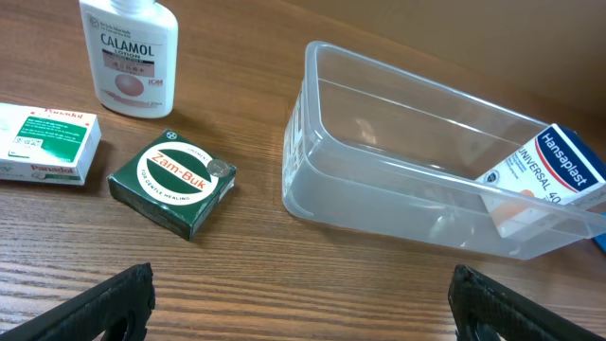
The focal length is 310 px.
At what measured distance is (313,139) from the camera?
7.49 inches

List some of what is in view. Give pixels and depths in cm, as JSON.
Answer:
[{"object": "tin", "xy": [172, 183], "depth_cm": 21.6}, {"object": "box", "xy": [550, 176], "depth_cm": 31.7}, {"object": "container", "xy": [398, 170], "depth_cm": 20.6}, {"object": "bottle", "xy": [129, 52], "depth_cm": 22.1}]

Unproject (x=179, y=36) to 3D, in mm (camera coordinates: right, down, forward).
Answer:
(-150, -163, 370)

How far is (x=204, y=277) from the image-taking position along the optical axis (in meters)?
0.210

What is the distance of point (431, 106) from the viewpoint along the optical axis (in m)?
0.317

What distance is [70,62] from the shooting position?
285 mm

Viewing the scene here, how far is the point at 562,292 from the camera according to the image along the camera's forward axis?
331mm

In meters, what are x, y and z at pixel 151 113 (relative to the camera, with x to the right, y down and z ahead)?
(-0.134, -0.051, 0.269)

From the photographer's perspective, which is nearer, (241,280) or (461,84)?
(241,280)

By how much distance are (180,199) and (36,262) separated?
0.286 ft

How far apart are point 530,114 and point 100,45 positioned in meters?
0.752

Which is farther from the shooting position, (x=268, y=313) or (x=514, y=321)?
(x=268, y=313)

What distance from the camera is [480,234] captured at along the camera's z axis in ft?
0.943

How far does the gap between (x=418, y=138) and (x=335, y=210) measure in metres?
0.163

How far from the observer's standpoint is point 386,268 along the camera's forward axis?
0.879 feet

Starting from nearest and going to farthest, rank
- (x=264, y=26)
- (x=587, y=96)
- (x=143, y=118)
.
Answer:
(x=143, y=118), (x=264, y=26), (x=587, y=96)

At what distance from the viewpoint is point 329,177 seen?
0.216 metres

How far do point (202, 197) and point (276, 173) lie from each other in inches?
3.39
